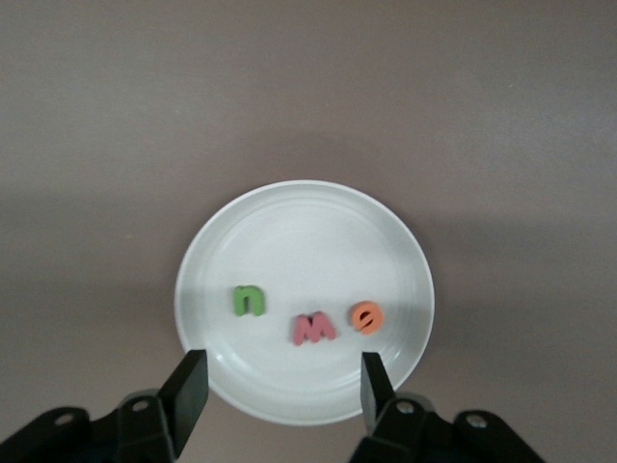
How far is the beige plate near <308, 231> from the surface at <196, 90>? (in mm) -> 138 millimeters
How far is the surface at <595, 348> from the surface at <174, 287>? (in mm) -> 360 millimeters
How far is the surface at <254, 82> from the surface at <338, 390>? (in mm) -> 258 millimeters
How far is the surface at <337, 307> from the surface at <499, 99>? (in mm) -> 204 millimeters
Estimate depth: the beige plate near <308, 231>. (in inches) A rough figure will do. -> 12 inches
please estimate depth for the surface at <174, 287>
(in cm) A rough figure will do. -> 31 centimeters
